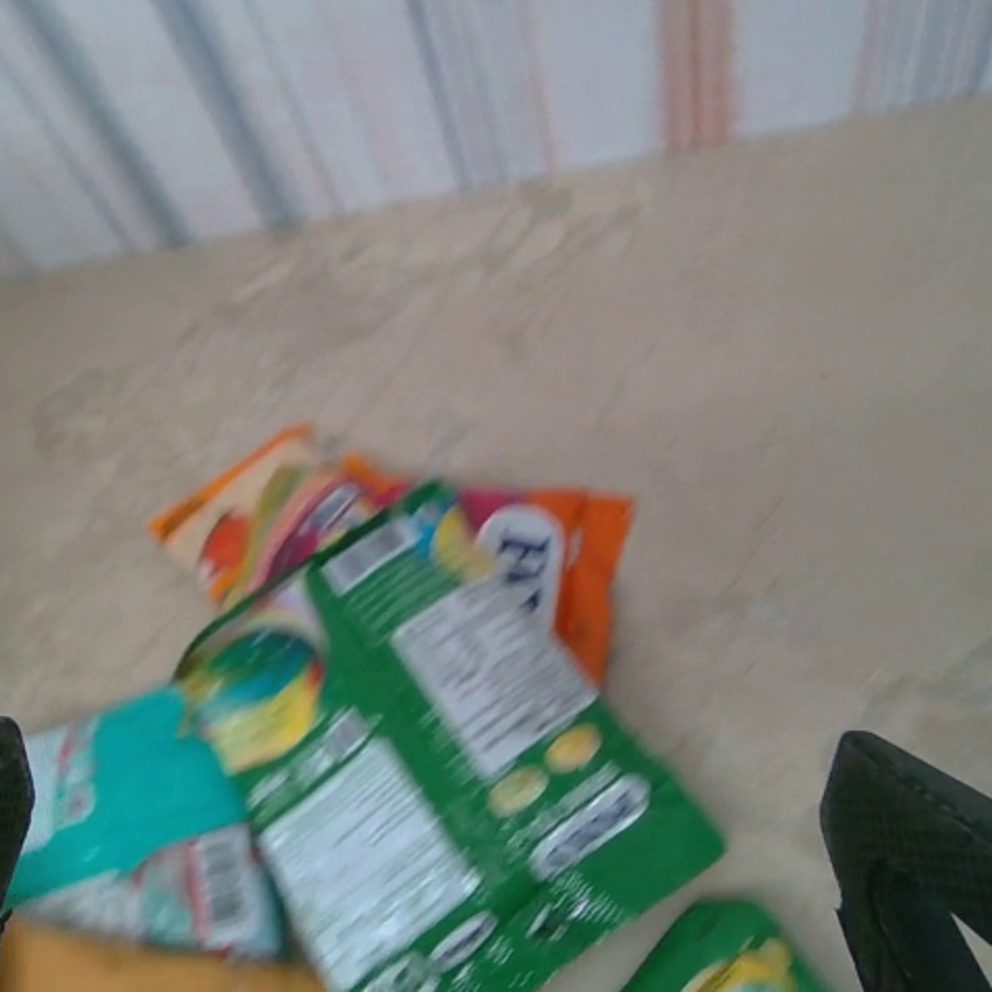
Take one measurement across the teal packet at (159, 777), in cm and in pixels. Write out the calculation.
True size: about 9.5 cm
Opposite edges: (142, 938), (170, 687)
Apparent size = sqrt((170 - 142)^2 + (938 - 687)^2) = 253 px
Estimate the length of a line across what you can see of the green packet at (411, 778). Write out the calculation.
True size: about 12.6 cm
Opposite edges: (275, 874), (574, 665)
Apparent size = sqrt((574 - 275)^2 + (874 - 665)^2) = 365 px
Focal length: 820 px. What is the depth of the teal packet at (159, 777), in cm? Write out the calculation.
Distance from the camera = focal length * true size / apparent size = 820 * 9.5 / 253 = 30.8 cm
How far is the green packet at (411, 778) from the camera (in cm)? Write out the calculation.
Distance from the camera = focal length * true size / apparent size = 820 * 12.6 / 365 = 28.3 cm
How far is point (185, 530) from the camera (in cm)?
39.7
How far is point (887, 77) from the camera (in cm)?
43.5
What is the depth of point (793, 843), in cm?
26.7
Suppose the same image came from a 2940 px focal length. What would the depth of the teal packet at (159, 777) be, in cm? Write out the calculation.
Distance from the camera = focal length * true size / apparent size = 2940 * 9.5 / 253 = 110.4 cm
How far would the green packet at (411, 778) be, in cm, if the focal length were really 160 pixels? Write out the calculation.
Distance from the camera = focal length * true size / apparent size = 160 * 12.6 / 365 = 5.5 cm
